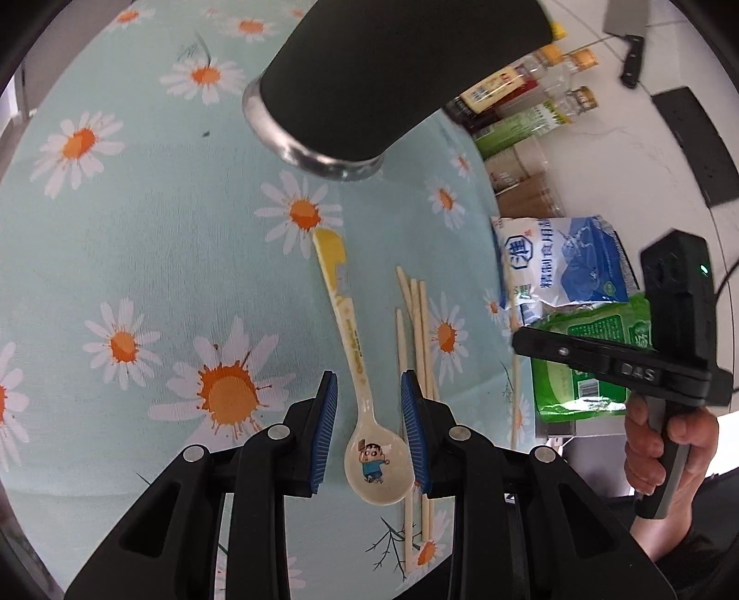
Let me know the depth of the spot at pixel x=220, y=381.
4.3 in
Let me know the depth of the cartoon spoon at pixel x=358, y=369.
5.7 in
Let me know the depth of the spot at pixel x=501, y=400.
9.8 in
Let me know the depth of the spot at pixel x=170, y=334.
3.9 in
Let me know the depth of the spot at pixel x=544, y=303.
11.7 in
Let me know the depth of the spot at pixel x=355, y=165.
7.0 in
